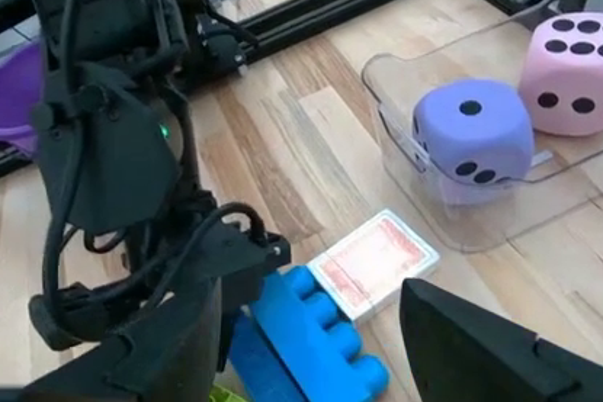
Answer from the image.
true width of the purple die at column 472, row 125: 8 cm
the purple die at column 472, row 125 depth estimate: 37 cm
